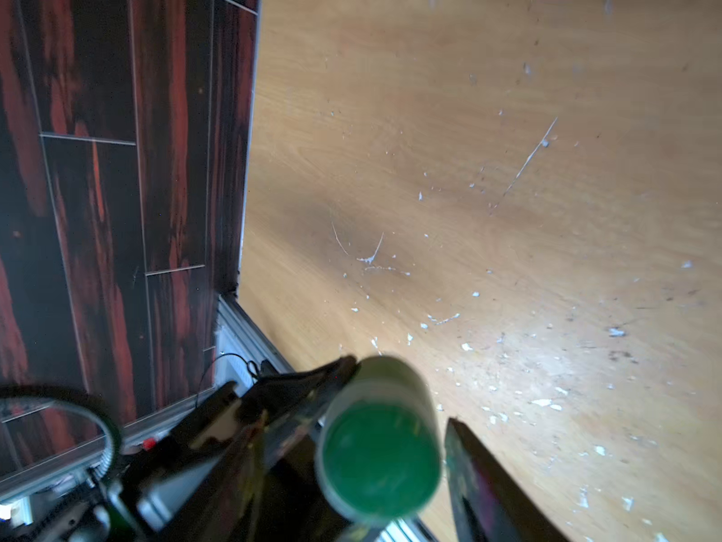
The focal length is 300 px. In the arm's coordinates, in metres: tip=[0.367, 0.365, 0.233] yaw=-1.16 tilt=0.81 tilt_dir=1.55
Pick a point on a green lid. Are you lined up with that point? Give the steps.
Green lid: pixel (370, 426)
Where the gripper would land if lowered vertically: (348, 441)
Offset right in the image ≈ 0.012 m
Offset up in the image ≈ 0.012 m
Image right, in the arm's axes = (cos(yaw), sin(yaw)) = (cos(-1.16), sin(-1.16)) = (0.399, -0.917)
Image up, in the arm's axes = (-sin(yaw), cos(yaw)) = (0.917, 0.399)
Move = offset right × image right + offset up × image up = 0.012 × (0.399, -0.917) + 0.012 × (0.917, 0.399) = (0.016, -0.006) m
Goal = tip + move = (0.367, 0.365) + (0.016, -0.006) = (0.383, 0.359) m
Length of the move = √(0.016² + (-0.006)²) = 0.017 m
Lined up (within 0.02 m)? 0.017 < 0.02, so yes
